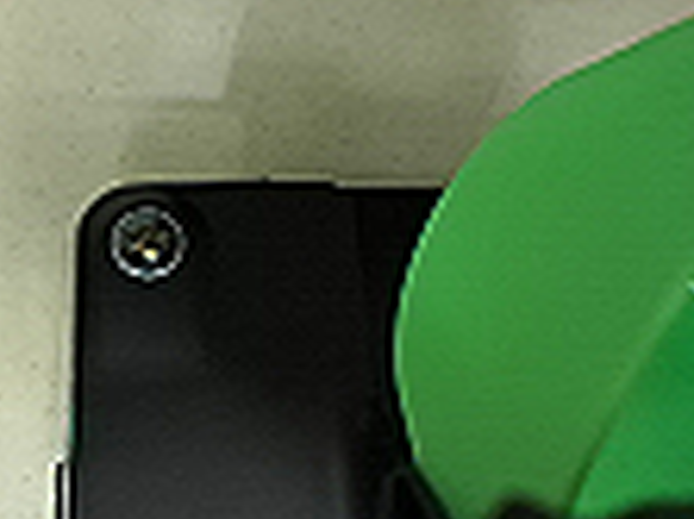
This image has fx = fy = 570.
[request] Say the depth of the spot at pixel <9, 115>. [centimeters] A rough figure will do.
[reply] 71 cm
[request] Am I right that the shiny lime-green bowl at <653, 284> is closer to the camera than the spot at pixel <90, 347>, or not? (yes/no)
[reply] Yes
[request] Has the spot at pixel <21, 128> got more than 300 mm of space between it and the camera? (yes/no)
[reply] Yes
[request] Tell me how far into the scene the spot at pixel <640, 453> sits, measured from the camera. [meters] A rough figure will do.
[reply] 0.17 m
